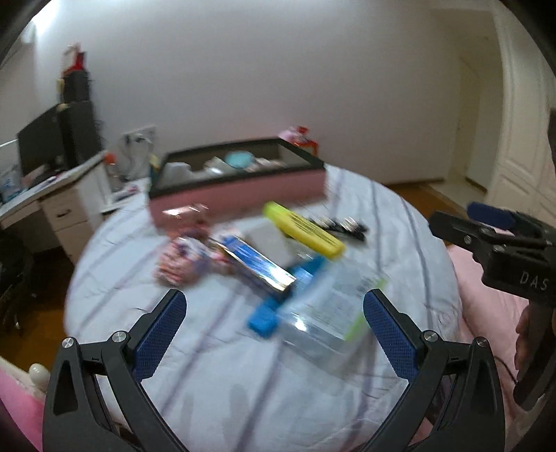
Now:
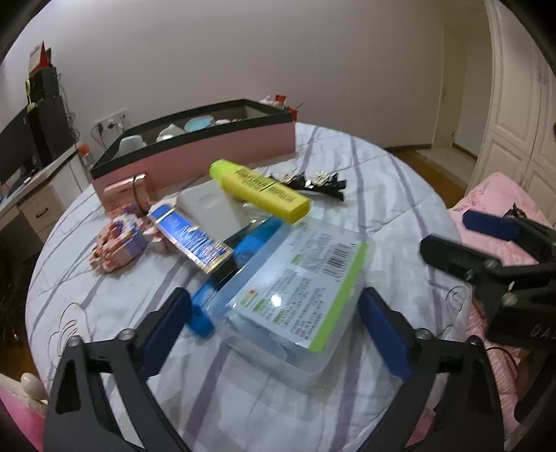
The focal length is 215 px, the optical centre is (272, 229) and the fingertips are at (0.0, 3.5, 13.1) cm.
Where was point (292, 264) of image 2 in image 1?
[333, 289]
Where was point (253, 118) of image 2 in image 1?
[296, 166]
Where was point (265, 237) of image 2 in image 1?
[313, 269]
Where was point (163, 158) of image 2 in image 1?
[216, 191]
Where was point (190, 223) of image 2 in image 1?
[258, 254]
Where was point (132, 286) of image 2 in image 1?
[201, 298]
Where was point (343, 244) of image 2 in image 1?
[367, 277]
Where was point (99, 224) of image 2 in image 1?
[153, 241]
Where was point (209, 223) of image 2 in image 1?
[271, 255]
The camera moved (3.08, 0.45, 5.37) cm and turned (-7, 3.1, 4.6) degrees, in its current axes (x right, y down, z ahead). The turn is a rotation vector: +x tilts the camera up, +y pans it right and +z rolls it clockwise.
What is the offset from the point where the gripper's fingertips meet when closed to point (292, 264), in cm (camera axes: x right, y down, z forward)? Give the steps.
Match in image 1: (333, 289)
Lens distortion: too large to triangulate
Depth: about 10.4 cm
Right of the camera = (x - centre x) * depth / focal length = (292 - 272) * 10.4 / 215 = 1.0 cm
Down from the camera = (y - centre y) * depth / focal length = (264 - 229) * 10.4 / 215 = 1.7 cm
Offset = (right, down, depth) - fingertips = (1.0, 1.7, 10.4) - (0.0, 3.5, 13.1) = (1.0, -1.8, -2.7) cm
Would closing now pinch that exact spot? no
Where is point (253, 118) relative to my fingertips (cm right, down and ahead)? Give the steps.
Match in image 1: (296, 166)
Lens distortion: too large to triangulate
Depth: about 23.7 cm
Right of the camera: about -2.4 cm
Down from the camera: about -13.5 cm
Offset = (right, down, depth) - fingertips = (-2.4, -13.5, 23.7) - (0.0, 3.5, 13.1) = (-2.4, -17.0, 10.6) cm
Would closing now pinch that exact spot? no
